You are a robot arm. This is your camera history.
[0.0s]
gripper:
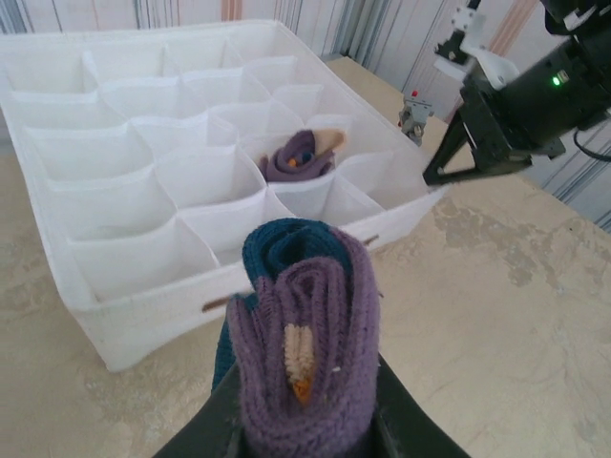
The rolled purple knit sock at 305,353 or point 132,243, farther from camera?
Point 132,243
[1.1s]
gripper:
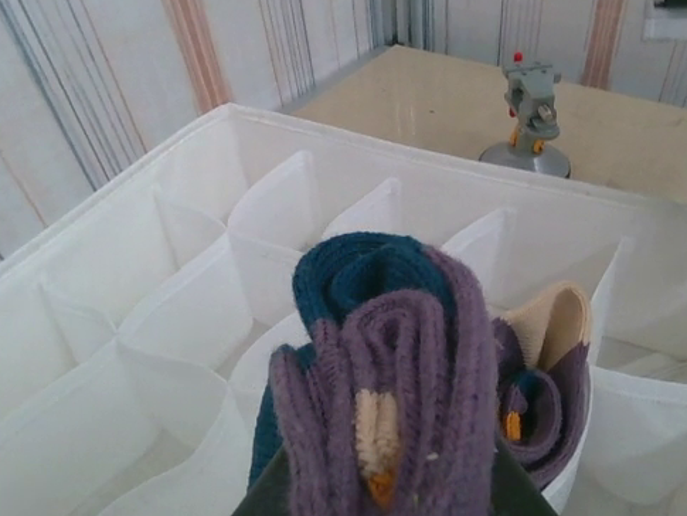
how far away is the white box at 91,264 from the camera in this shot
0.298 metres
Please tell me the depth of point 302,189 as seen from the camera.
0.343 metres
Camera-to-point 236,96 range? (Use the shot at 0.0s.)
0.420 metres
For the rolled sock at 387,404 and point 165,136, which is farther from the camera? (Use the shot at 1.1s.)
Point 165,136
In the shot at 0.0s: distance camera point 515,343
0.377 metres
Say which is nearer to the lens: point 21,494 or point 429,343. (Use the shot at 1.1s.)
Point 429,343
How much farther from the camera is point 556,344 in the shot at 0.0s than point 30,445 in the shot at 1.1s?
0.154 metres
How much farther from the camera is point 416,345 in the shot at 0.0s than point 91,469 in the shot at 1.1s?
0.092 metres
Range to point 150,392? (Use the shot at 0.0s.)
0.279 metres
